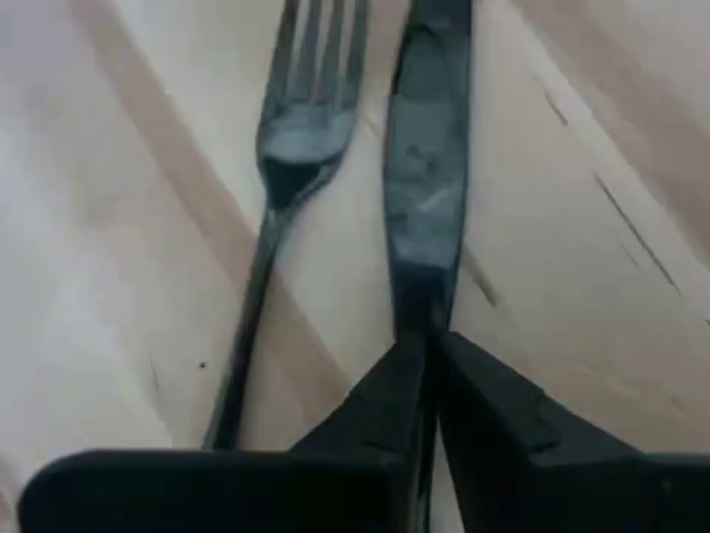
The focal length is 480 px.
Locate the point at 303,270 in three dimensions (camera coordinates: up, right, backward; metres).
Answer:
(-0.001, -0.013, -0.124)

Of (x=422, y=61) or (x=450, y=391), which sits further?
(x=422, y=61)

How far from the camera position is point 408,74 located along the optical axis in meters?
0.12

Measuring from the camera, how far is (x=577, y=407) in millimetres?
114

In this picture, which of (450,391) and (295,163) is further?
(295,163)

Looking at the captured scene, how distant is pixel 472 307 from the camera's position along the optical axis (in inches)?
4.68

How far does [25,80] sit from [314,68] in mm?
80

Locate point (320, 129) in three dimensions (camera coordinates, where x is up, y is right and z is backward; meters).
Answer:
(0.035, -0.009, -0.123)

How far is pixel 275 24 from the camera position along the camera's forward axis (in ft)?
0.43

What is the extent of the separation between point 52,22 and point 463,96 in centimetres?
11.4

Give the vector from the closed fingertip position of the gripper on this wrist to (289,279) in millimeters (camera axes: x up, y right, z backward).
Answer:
(16, -34, -16)

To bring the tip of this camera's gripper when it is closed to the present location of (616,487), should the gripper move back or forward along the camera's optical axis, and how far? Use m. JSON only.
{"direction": "back", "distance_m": 0.070}

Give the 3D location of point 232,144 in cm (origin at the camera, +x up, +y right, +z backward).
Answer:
(3.2, -3.2, -12.9)

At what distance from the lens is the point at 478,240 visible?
12.0cm

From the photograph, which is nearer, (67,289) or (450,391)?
(450,391)

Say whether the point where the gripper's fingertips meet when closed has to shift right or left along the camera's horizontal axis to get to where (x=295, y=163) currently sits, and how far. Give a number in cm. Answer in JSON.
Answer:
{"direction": "left", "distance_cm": 3.2}

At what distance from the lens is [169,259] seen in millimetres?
128

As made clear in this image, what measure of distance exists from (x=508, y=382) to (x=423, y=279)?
0.143 ft

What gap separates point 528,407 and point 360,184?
0.241 ft

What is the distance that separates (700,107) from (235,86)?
120 mm

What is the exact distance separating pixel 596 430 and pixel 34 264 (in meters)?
0.14

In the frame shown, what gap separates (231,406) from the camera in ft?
0.40

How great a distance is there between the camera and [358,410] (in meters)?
0.07

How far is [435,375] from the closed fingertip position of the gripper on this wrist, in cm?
1.2

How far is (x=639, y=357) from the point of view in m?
0.11
